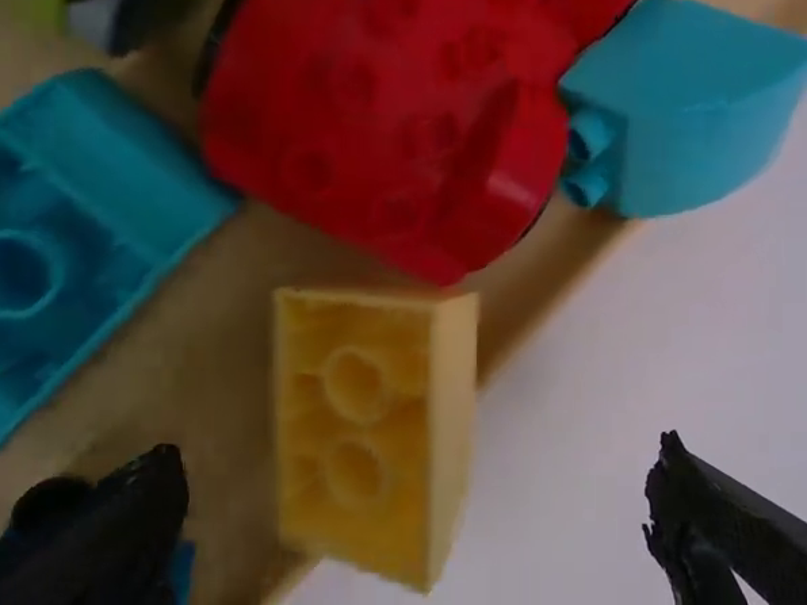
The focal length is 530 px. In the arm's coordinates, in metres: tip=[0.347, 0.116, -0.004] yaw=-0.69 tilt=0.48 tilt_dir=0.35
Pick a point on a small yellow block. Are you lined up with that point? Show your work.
Small yellow block: pixel (362, 435)
Spot straight below the gripper: (415, 477)
Gap right in the picture ~ -0.010 m
Gap up in the picture ~ 0.010 m
Picture right, in the arm's axes = (cos(yaw), sin(yaw)) = (cos(-0.69), sin(-0.69)) = (0.771, -0.637)
Picture up, in the arm's axes = (-sin(yaw), cos(yaw)) = (0.637, 0.771)
Move = gap right * picture right + gap up * picture up = -0.010 * (0.771, -0.637) + 0.010 * (0.637, 0.771) = (-0.001, 0.014) m
New position = tip + move = (0.347, 0.116) + (-0.001, 0.014) = (0.346, 0.130) m
Distance to move = sqrt((-0.001)**2 + 0.014**2) = 0.014 m
Lined up (within 0.02 m)? 0.014 < 0.02, so yes
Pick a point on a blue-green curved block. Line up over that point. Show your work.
Blue-green curved block: pixel (712, 106)
Spot straight below the gripper: (415, 477)
Gap right in the picture ~ 0.047 m
Gap up in the picture ~ 0.065 m
Picture right, in the arm's axes = (cos(yaw), sin(yaw)) = (cos(-0.69), sin(-0.69)) = (0.771, -0.637)
Picture up, in the arm's axes = (-sin(yaw), cos(yaw)) = (0.637, 0.771)
Move = gap right * picture right + gap up * picture up = 0.047 * (0.771, -0.637) + 0.065 * (0.637, 0.771) = (0.078, 0.020) m
New position = tip + move = (0.347, 0.116) + (0.078, 0.020) = (0.425, 0.136) m
Distance to move = sqrt(0.078**2 + 0.020**2) = 0.081 m
Already lined up (within 0.02 m)? 0.081 >= 0.02, so no
